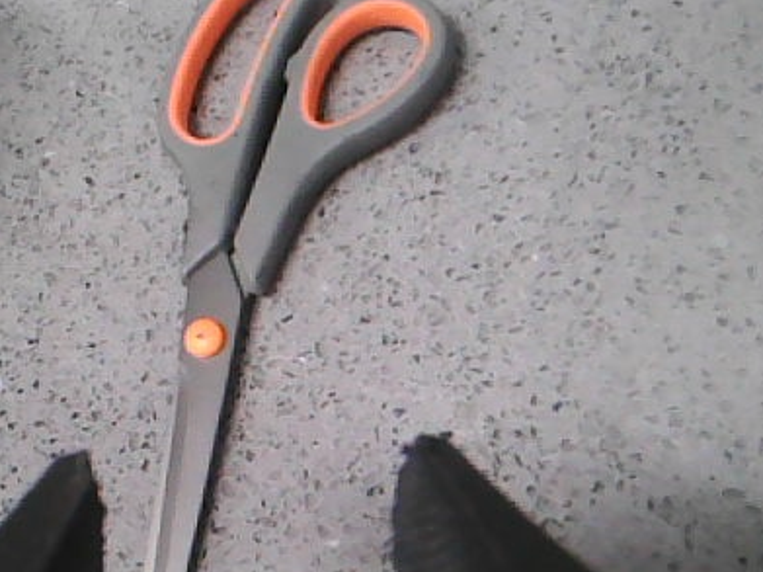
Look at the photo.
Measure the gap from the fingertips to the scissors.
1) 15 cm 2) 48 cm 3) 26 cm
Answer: 1
